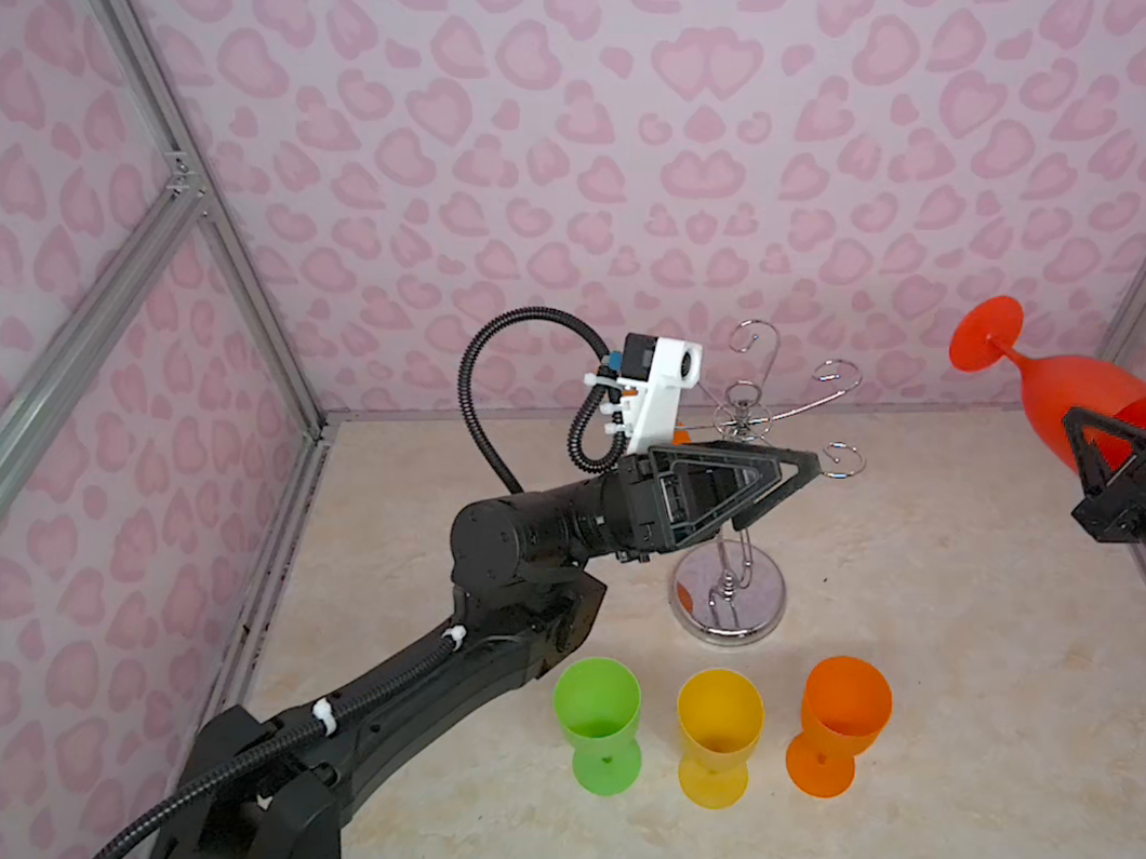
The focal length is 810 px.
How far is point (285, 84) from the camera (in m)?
0.89
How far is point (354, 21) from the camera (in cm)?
84.6
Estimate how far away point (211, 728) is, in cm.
44.8
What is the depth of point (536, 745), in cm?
90.4
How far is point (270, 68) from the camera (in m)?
0.88
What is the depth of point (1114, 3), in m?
0.84
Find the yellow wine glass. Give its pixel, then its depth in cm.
(721, 714), 81.3 cm
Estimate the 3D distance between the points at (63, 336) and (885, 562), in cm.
93.9
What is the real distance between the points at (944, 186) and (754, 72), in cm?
27.9
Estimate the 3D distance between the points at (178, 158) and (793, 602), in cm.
88.3
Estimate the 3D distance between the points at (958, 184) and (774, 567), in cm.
52.4
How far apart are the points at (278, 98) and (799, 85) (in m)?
0.58
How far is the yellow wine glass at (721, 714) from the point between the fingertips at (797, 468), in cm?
38.7
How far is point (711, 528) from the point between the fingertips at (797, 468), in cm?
7.1
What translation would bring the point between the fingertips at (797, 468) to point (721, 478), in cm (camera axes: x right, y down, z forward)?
-4.2, 0.6, 6.8
